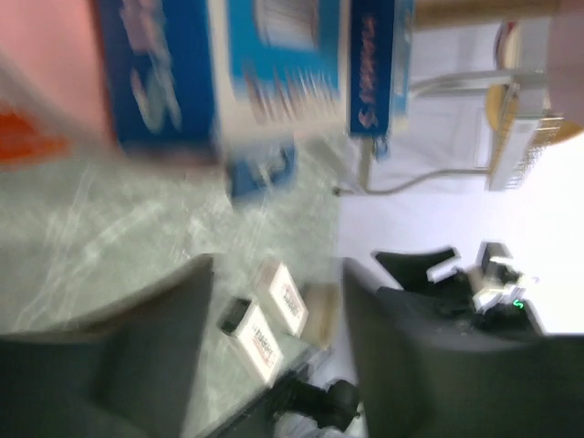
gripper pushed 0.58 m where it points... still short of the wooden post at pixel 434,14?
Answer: no
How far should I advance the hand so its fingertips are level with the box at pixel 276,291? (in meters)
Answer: approximately 0.199 m
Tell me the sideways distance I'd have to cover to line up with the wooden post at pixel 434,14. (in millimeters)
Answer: 136 mm right
